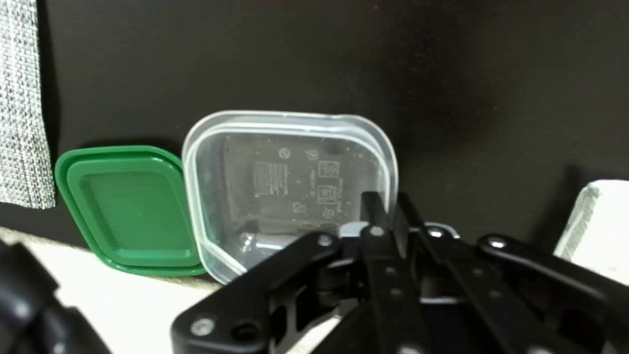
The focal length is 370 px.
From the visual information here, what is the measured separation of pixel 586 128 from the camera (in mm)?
155

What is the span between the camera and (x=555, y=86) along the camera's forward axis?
15.0 centimetres

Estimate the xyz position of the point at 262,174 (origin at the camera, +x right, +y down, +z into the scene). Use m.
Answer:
(-0.027, -0.001, 0.189)

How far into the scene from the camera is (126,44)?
0.585 ft

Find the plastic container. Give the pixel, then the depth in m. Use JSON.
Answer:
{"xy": [291, 191], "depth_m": 0.191}

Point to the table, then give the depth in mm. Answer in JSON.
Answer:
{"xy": [469, 96], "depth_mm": 160}

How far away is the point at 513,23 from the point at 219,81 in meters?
0.128

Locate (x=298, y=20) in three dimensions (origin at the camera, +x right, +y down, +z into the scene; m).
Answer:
(-0.007, -0.067, 0.158)

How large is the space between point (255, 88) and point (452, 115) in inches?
3.61

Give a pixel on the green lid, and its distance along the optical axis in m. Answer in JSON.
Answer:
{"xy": [137, 213], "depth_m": 0.222}

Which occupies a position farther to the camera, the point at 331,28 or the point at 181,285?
the point at 181,285

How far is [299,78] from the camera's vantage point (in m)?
0.170

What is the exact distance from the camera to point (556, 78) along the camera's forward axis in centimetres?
14.8

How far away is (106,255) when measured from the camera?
24.4 cm

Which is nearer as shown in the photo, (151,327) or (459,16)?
(459,16)

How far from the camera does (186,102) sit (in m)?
0.187

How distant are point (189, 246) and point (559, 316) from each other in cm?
19.2

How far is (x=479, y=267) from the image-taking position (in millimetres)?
100

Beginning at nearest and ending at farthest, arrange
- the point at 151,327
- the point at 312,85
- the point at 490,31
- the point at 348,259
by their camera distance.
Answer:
the point at 348,259
the point at 490,31
the point at 312,85
the point at 151,327

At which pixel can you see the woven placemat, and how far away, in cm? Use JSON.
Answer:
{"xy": [16, 107], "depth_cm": 20.3}

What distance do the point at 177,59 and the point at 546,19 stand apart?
0.515 feet
